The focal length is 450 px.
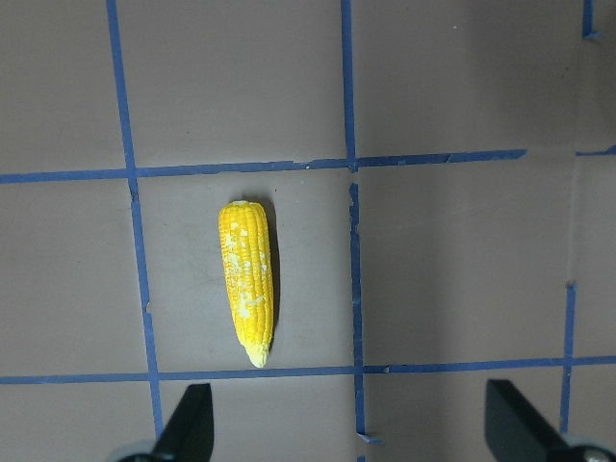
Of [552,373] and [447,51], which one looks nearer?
[447,51]

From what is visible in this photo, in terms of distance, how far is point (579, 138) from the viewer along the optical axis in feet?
1.540

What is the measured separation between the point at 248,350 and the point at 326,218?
0.550ft

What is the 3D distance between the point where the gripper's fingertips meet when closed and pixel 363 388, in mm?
388

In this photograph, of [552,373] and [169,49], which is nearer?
[169,49]

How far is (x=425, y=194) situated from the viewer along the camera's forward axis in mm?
483

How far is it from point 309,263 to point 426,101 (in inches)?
8.39

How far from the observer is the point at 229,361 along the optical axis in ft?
1.713

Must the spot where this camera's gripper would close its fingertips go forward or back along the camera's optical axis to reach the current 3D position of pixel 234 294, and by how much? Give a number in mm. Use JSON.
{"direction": "forward", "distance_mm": 302}

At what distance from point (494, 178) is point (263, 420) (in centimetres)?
38.4

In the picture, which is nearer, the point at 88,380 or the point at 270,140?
the point at 270,140

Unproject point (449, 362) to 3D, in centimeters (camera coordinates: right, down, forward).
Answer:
(16.0, 15.0, 51.7)

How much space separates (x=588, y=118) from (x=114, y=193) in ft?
1.681

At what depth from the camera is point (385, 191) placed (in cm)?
48.3

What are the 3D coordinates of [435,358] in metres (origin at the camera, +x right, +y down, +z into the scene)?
(0.144, 0.145, 0.516)

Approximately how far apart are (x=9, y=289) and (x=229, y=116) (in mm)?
323

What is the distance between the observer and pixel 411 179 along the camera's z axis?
1.576 ft

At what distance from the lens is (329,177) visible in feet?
1.580

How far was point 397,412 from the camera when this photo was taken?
52.9 cm

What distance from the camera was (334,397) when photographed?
20.74 inches

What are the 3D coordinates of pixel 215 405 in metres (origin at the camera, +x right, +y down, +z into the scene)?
(-0.114, 0.206, 0.532)

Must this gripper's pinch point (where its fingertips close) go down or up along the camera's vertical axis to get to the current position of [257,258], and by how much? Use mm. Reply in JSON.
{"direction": "up", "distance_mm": 31}

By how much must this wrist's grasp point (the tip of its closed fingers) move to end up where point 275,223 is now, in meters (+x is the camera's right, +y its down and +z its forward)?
(-0.051, -0.067, 0.332)

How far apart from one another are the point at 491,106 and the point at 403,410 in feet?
1.171

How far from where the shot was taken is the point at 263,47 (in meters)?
0.459
